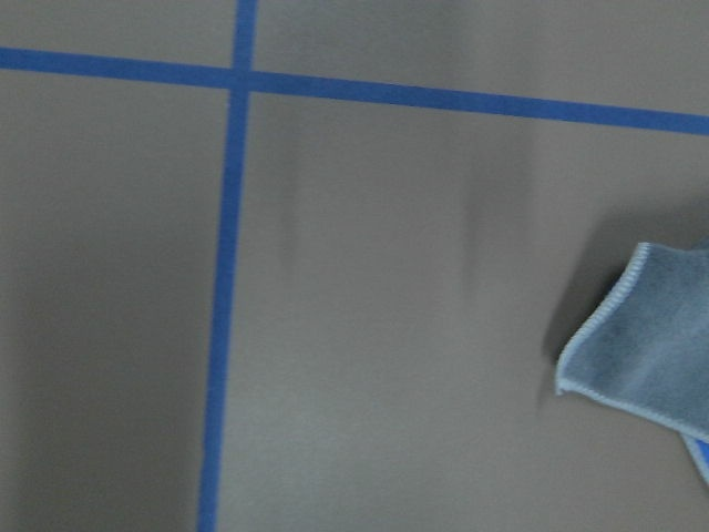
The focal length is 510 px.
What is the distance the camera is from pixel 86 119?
25.4 centimetres

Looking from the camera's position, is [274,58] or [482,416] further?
[482,416]

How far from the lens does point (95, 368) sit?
0.869 ft

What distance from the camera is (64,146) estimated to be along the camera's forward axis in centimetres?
25.5

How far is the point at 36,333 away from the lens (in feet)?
0.86

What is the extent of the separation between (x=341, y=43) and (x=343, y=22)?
10 millimetres

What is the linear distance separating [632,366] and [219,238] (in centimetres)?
23.3

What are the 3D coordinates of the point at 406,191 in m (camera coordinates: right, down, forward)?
(0.026, -0.038, 0.269)

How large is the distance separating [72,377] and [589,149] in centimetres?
29.8

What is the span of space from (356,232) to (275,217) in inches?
1.68

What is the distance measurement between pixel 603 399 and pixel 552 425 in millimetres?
31

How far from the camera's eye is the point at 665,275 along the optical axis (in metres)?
0.27

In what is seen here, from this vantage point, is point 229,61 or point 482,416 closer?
point 229,61

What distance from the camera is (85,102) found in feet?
0.83

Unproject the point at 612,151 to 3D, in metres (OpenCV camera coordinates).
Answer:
(0.138, -0.061, 0.276)

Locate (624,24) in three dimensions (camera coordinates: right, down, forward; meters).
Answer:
(0.142, -0.127, 0.271)

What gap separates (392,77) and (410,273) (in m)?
0.10

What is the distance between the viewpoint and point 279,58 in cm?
25.9

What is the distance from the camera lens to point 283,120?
262 millimetres

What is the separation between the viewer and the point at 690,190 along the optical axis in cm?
28.1
